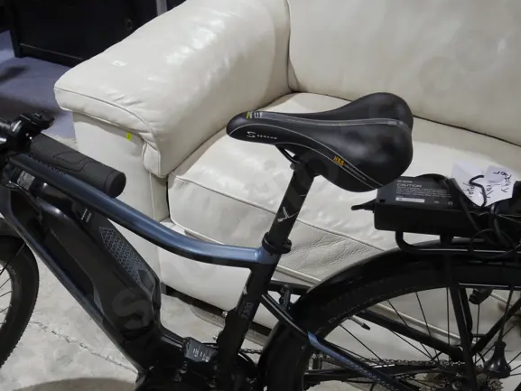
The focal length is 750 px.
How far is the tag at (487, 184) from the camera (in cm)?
112.0
